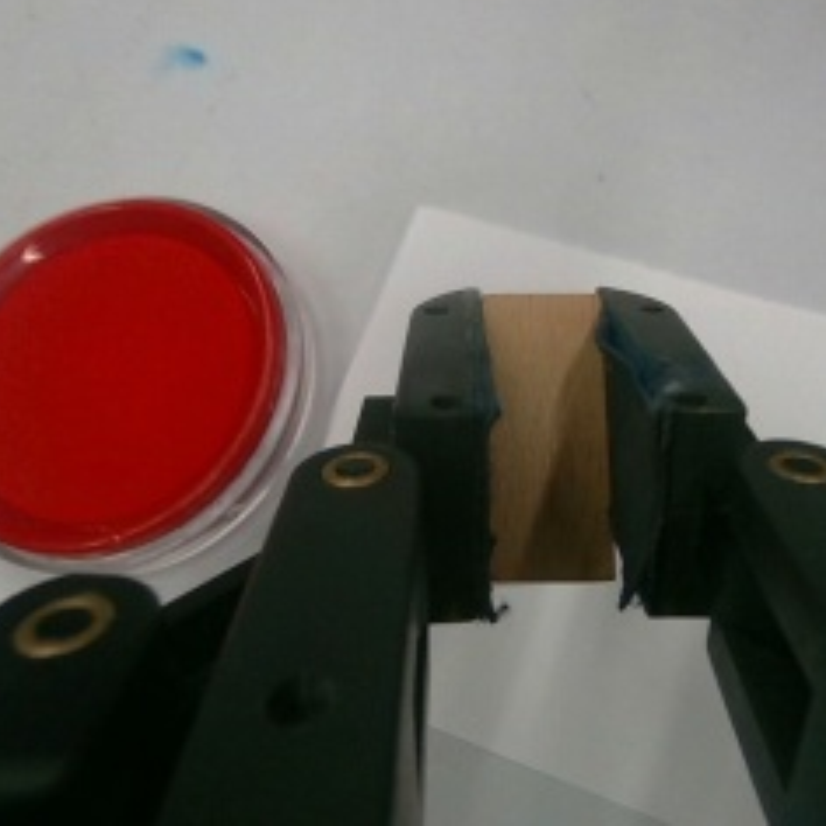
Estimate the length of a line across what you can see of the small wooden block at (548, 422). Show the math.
Physical size ≈ 3.7 cm
Edges: (545, 294), (553, 577)
Apparent size = √((553 - 545)² + (577 - 294)²) = 283 px
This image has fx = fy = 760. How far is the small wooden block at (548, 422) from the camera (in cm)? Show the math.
Depth = focal length · physical size / apparent size = 760 · 3.7 / 283 = 9.9 cm
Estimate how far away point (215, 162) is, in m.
0.181
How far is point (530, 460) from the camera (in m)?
0.098
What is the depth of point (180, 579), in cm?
15.1
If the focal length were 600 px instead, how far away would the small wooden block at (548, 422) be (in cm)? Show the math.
Depth = focal length · physical size / apparent size = 600 · 3.7 / 283 = 7.8 cm
